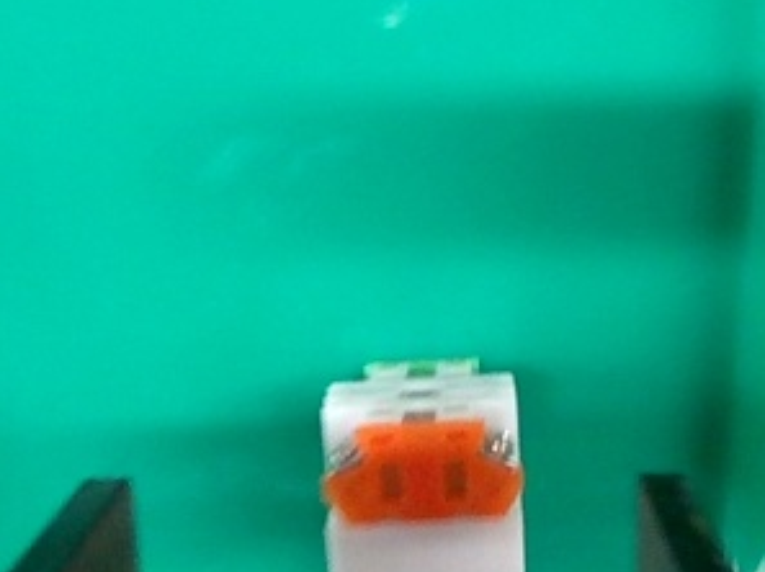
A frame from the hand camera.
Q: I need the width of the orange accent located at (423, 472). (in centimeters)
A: about 1.8 centimeters
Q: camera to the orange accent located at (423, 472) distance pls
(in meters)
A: about 0.181 meters
